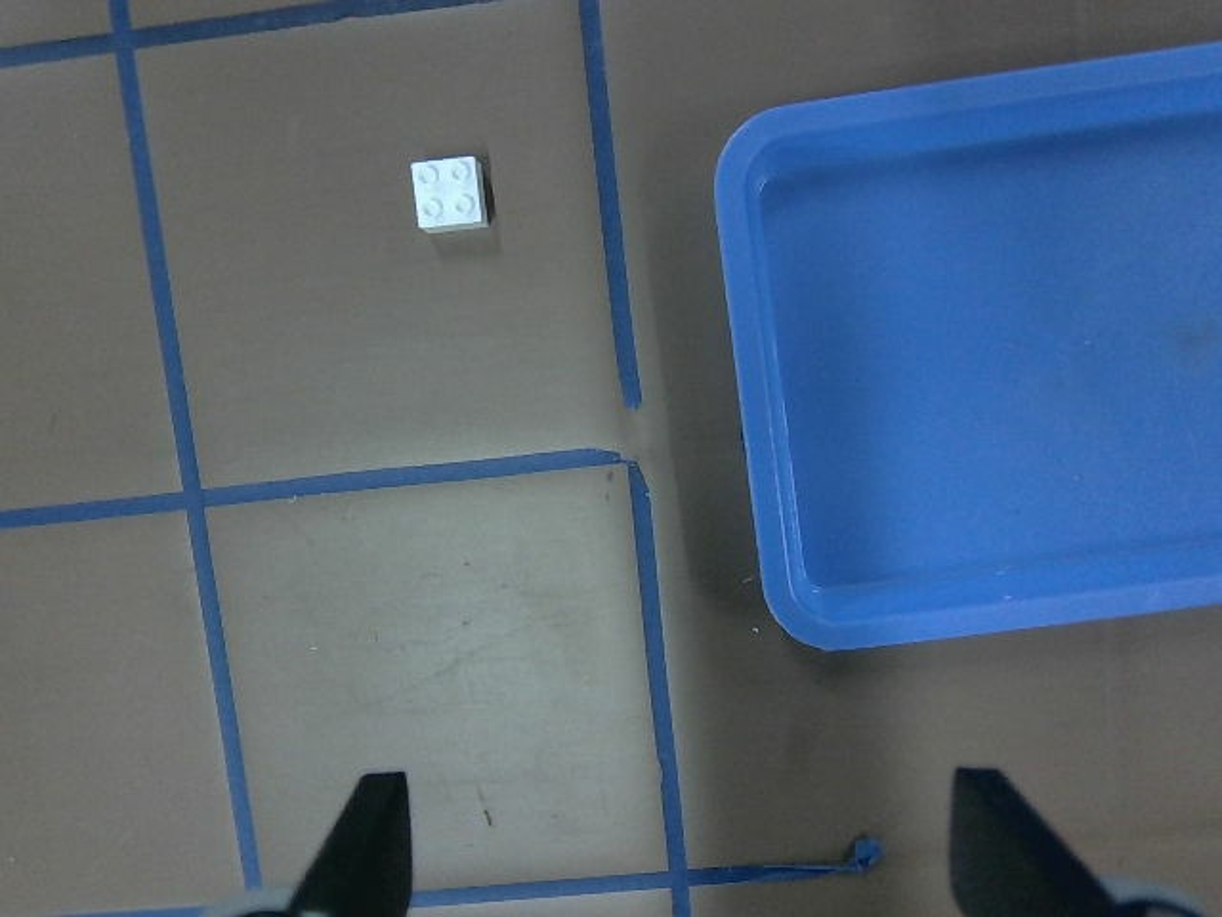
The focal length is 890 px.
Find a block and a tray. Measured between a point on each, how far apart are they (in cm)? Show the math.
Block: pixel (451, 193), depth ≈ 44.4 cm
Tray: pixel (991, 362), depth ≈ 45.5 cm
Gap across the image ≈ 28.8 cm
Depth gap = 45.5 - 44.4 = 1.1 cm
Distance = sqrt(gap across the image^2 + depth gap^2) = sqrt(28.8^2 + 1.1^2) = 28.8 cm
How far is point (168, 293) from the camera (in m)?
0.469
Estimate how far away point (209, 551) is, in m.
0.483
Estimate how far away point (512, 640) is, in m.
0.482
